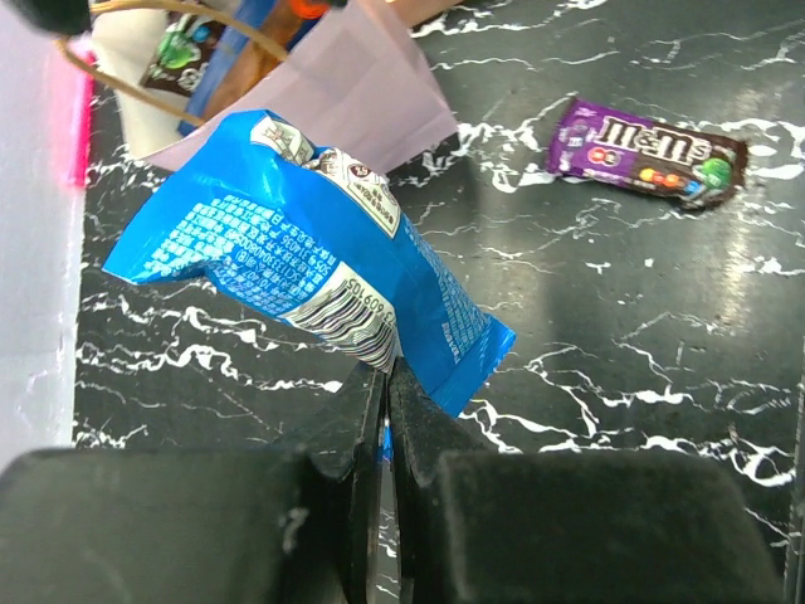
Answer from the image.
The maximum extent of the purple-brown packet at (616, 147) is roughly 5.0 inches.
